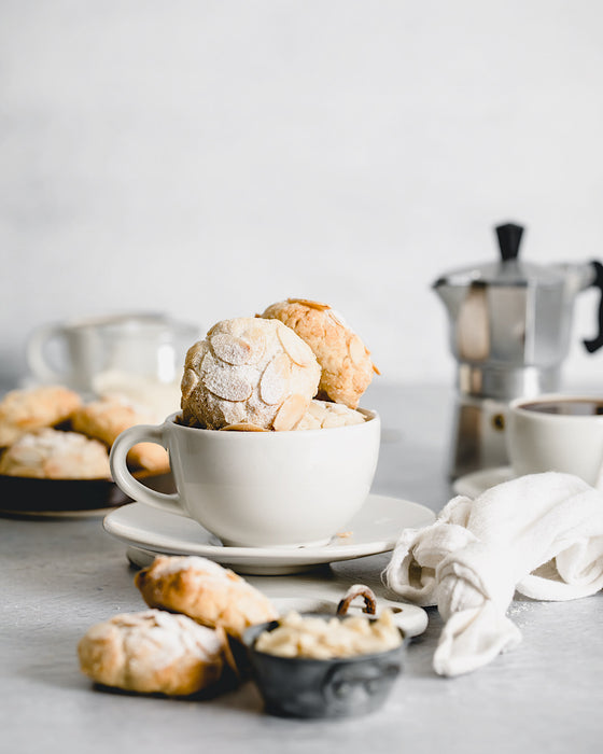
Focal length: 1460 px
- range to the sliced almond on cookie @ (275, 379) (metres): 0.689
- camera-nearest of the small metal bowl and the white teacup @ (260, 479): small metal bowl
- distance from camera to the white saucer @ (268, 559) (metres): 0.688
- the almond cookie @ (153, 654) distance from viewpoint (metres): 0.579
